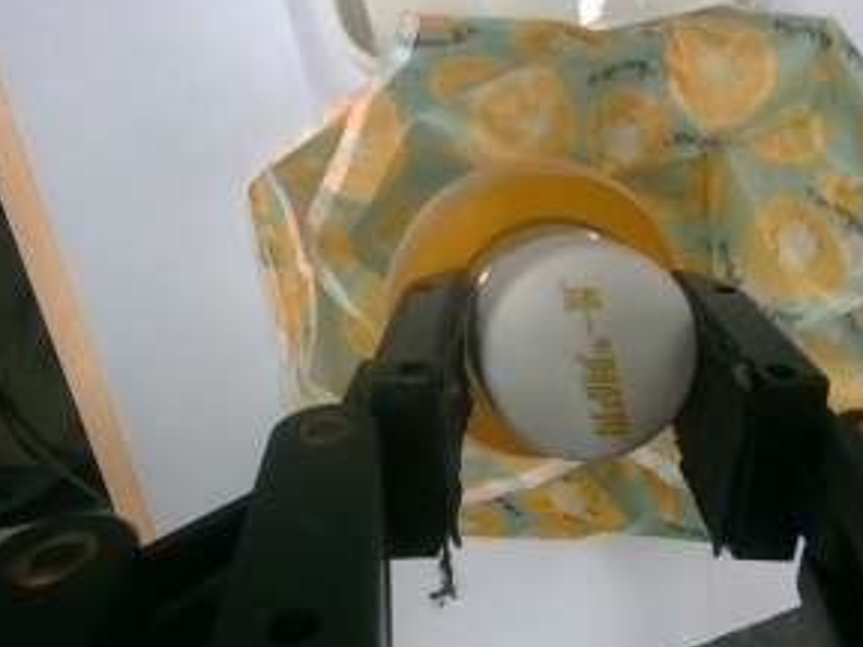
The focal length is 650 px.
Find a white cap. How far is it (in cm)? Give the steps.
Location: (585, 336)
Opposite edges: (570, 455), (598, 236)
Apparent size = √((598 − 570)² + (455 − 236)²) = 221 px
Actual size ≈ 3.1 cm
Depth = focal length × actual size / apparent size = 650 × 3.1 / 221 = 9.1 cm
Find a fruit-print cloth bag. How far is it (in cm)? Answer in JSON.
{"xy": [726, 106], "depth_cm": 27.3}
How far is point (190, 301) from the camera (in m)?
0.30
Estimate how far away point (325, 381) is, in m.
0.28
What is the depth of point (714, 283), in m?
0.11
